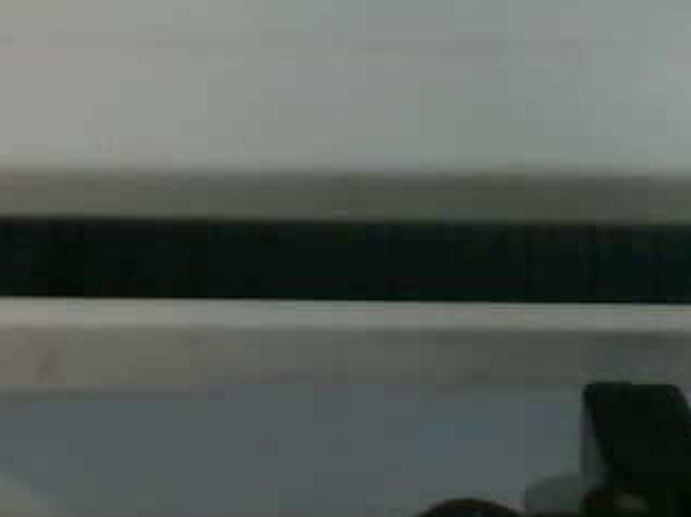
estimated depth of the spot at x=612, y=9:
20.2 cm
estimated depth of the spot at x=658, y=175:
19.2 cm
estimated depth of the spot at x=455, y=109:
19.7 cm
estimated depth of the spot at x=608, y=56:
19.9 cm
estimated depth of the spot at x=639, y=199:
19.5 cm
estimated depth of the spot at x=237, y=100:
20.0 cm
